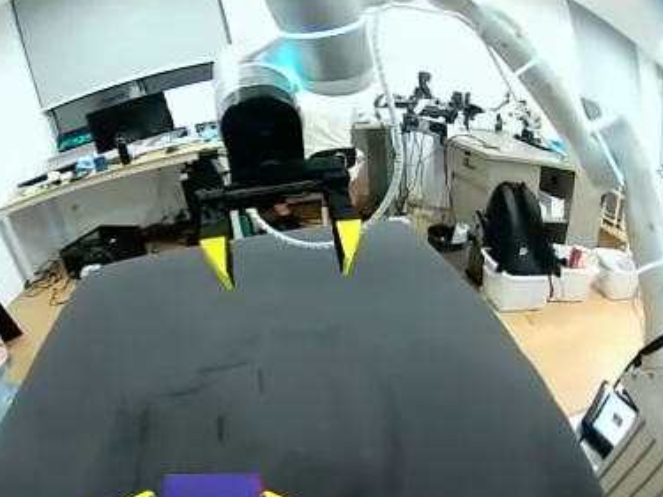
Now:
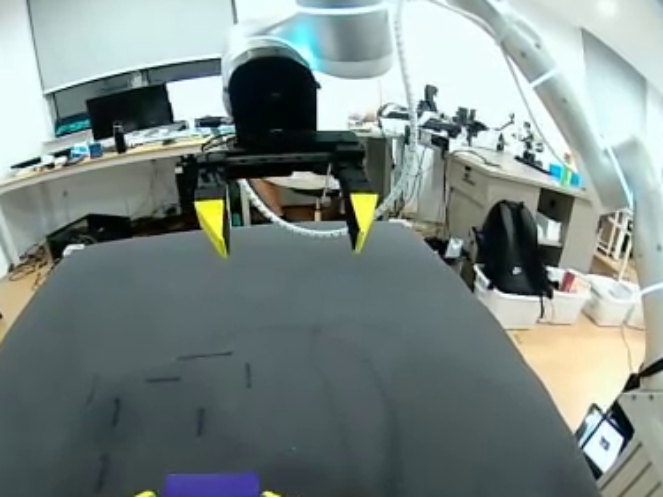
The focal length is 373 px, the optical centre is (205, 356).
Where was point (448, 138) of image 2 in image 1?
[445, 124]
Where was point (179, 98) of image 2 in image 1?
[177, 105]
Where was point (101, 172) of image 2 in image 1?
[108, 184]
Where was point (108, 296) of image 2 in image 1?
[128, 315]
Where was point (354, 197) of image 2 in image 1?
[340, 224]
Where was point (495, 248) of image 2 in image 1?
[501, 230]
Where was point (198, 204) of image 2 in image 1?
[203, 241]
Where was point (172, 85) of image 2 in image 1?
[169, 93]
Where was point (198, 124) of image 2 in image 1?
[199, 129]
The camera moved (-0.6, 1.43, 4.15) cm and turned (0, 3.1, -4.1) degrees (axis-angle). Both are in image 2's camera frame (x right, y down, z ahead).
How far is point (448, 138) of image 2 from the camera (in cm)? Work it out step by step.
Same point in image 1: (445, 124)
Lens distortion: too large to triangulate
Depth by eye ≈ 147.3 cm
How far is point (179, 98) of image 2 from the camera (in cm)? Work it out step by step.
Same point in image 1: (177, 105)
Lens distortion: too large to triangulate
Depth by eye ≈ 235.9 cm
